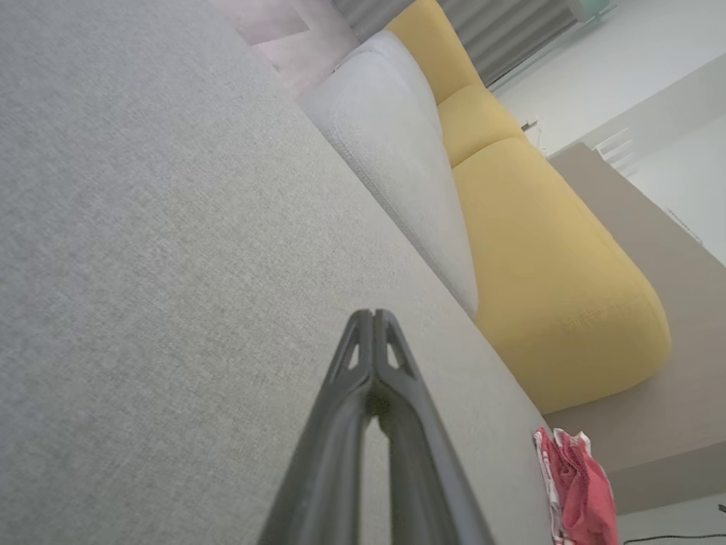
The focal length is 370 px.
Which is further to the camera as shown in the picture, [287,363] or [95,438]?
[287,363]

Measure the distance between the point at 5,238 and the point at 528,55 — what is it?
13.005 feet

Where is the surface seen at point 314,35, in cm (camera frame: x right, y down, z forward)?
(-27.6, -136.6, 216.9)

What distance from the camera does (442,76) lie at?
8.525 feet

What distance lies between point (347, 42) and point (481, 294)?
2.719 metres

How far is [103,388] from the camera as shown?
148mm

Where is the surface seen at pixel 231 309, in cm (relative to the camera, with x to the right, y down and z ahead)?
(-7.4, 2.1, 20.9)

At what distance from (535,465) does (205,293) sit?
50.5cm

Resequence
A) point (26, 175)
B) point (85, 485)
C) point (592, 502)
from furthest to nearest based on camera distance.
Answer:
point (592, 502), point (26, 175), point (85, 485)

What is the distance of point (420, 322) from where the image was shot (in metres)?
0.395

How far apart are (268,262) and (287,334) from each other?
5.1cm

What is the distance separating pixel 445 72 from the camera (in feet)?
8.474

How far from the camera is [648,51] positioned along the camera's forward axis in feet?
6.474

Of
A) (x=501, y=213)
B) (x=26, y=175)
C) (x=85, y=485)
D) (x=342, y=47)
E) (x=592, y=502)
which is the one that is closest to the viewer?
(x=85, y=485)

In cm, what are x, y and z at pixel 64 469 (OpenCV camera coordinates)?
(-11.0, 7.3, 13.0)

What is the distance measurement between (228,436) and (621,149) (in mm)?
2188

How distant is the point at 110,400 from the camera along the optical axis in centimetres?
14.9

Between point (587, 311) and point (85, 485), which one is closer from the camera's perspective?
point (85, 485)

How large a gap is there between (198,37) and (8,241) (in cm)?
27.1

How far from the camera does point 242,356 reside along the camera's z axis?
0.202 metres

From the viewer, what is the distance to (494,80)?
11.105ft

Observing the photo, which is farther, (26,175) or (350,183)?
(350,183)

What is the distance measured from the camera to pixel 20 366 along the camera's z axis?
0.431 ft
